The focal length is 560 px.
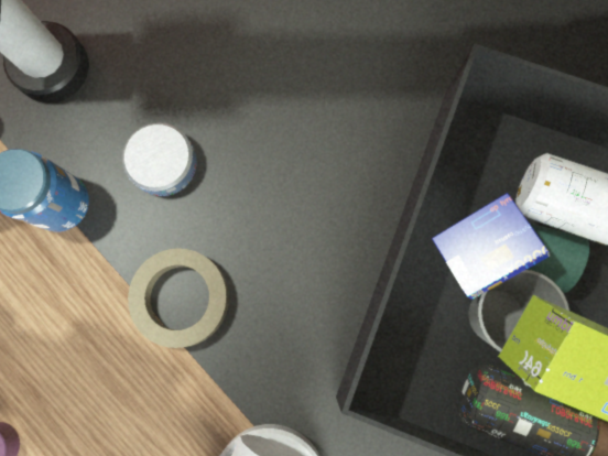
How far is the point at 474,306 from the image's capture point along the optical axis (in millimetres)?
615

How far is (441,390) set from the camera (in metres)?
0.645

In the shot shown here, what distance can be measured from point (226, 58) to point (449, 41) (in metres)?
0.287

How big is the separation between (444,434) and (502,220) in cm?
25.7

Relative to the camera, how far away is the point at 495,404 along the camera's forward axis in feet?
1.885

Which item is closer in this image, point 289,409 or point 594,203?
point 594,203

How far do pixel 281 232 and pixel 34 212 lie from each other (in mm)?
277

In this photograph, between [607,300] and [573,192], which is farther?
[607,300]

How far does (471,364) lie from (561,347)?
0.567 feet

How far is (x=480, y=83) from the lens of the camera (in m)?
0.653

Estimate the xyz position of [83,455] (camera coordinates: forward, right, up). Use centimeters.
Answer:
(63.7, -25.6, -26.3)

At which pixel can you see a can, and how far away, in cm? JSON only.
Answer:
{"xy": [159, 159], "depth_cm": 66.2}

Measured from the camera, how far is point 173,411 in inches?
25.39

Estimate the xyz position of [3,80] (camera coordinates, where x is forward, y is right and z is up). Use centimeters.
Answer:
(71.9, -39.2, 19.2)

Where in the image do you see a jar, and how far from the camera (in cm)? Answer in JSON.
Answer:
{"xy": [533, 420], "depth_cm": 57.2}

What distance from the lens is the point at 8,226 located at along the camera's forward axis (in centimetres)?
68.5

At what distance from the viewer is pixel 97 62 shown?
28.43 inches

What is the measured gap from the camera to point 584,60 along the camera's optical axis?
715 mm

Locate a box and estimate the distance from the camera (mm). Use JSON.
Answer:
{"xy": [576, 362], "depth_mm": 494}
